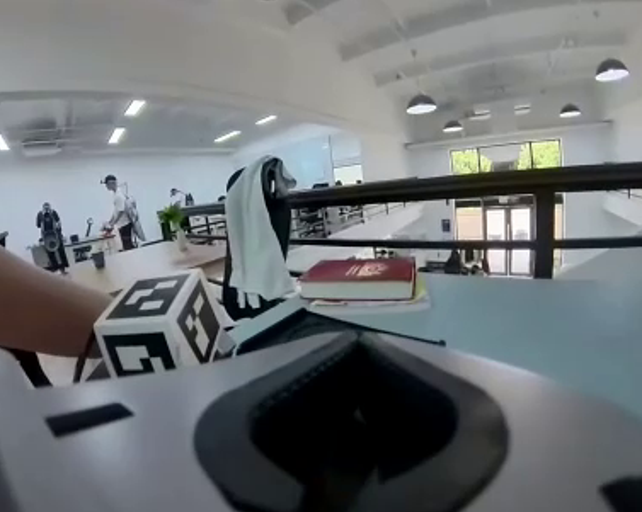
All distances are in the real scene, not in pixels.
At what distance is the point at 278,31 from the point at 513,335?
4545 mm

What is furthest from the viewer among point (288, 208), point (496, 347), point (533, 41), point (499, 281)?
point (533, 41)

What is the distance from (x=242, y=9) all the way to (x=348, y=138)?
3.425m

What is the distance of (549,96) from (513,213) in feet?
10.745

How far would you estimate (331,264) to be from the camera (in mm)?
723

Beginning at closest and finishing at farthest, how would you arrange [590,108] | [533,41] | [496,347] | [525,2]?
[496,347], [525,2], [533,41], [590,108]

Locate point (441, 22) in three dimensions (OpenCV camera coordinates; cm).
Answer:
(177.6, -365.6, 273.4)

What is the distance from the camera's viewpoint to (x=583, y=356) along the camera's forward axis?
0.266m

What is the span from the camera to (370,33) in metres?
3.354

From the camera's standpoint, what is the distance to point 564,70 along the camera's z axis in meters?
3.091

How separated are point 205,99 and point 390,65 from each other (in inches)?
150.48

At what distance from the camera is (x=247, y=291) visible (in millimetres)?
951

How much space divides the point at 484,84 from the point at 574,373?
6.809m

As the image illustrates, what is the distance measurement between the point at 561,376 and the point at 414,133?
727.4 centimetres

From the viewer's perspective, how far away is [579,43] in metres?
2.166

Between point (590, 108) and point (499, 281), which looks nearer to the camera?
point (499, 281)

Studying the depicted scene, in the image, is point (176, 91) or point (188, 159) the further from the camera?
point (188, 159)

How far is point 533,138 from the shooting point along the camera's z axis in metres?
4.509

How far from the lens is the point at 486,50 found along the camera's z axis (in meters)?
3.227

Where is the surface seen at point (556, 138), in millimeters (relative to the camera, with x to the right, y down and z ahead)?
(5627, -2691, 4185)

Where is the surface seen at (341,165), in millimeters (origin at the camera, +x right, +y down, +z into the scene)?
(433, -2075, 5696)

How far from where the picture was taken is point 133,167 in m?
5.254

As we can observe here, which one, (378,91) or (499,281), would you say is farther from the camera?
(378,91)
